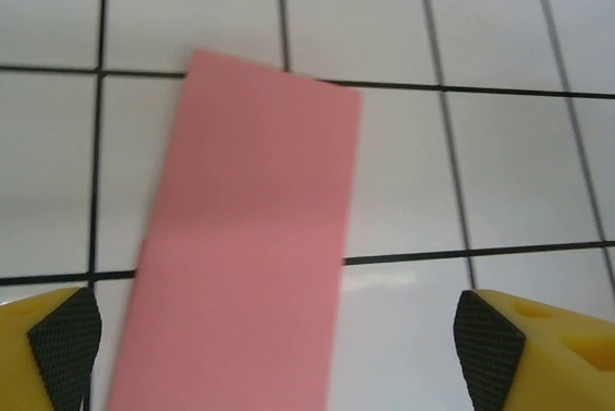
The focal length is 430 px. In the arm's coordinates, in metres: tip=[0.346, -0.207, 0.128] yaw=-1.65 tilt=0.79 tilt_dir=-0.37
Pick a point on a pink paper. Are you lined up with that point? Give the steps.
Pink paper: pixel (228, 331)
Going straight down, the gripper lands at: (207, 292)
Gap right in the image ≈ 0.010 m
Gap up in the image ≈ -0.018 m
Image right, in the arm's axes = (cos(yaw), sin(yaw)) = (cos(-1.65), sin(-1.65)) = (-0.079, -0.997)
Image up, in the arm's axes = (-sin(yaw), cos(yaw)) = (0.997, -0.079)
Move = gap right · image right + gap up · image up = 0.010 · (-0.079, -0.997) + (-0.018) · (0.997, -0.079) = (-0.019, -0.009) m
Target = tip + move = (0.346, -0.207) + (-0.019, -0.009) = (0.327, -0.216) m
Distance to move = √((-0.019)² + (-0.009)²) = 0.021 m
Lined up (within 0.02 m)? 0.021 ≥ 0.02, so no
